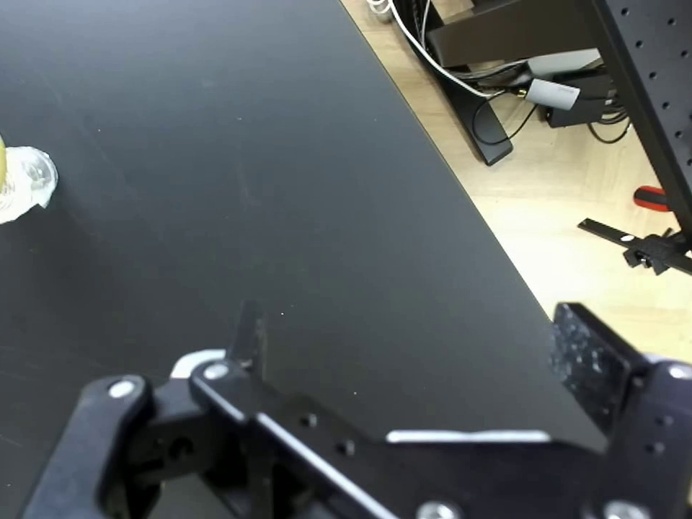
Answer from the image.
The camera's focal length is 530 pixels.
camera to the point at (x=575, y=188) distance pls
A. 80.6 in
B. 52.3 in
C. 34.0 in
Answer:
B
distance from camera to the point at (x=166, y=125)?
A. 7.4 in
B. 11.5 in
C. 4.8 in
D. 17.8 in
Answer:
D
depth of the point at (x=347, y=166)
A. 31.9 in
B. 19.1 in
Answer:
B
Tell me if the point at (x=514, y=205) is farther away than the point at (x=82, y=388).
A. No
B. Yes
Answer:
B
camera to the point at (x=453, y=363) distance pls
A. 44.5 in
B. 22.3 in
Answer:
B
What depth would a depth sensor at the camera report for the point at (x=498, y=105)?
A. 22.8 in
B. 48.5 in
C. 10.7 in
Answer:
B
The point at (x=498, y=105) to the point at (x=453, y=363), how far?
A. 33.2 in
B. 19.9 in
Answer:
A
